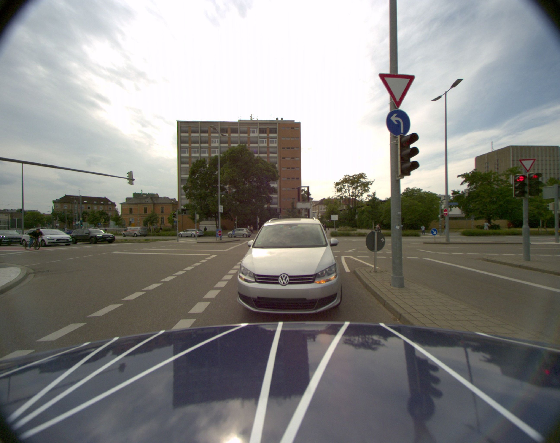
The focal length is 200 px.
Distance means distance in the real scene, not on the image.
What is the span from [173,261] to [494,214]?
160 feet

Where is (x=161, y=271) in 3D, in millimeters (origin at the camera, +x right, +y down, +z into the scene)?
(-4490, 1795, 7357)

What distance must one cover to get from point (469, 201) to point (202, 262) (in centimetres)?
4967

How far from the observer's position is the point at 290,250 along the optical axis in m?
4.94

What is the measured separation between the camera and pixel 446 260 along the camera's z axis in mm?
8547

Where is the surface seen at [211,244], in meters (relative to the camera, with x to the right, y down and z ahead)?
(-6.36, 1.96, 18.07)

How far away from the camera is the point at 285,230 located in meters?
4.60

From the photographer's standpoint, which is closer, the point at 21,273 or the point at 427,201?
the point at 21,273

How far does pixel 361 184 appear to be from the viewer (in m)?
56.0

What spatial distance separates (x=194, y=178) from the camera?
41885 millimetres

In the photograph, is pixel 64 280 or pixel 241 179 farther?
pixel 241 179

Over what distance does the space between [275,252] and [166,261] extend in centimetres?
788

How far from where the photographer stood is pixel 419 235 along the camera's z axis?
1111 inches

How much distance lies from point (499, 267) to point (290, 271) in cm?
881

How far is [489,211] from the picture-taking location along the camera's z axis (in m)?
34.3

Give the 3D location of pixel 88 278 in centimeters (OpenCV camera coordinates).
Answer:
(-649, 186, 664)

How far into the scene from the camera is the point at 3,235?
19.9 metres

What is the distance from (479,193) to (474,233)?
1512cm

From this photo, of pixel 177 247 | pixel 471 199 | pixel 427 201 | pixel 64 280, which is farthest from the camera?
pixel 471 199

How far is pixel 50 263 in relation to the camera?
32.5 ft

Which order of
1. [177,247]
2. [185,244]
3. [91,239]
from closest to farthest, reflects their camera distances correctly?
[177,247]
[185,244]
[91,239]

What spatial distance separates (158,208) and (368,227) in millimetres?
77679

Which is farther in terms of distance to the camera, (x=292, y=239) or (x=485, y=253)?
(x=485, y=253)
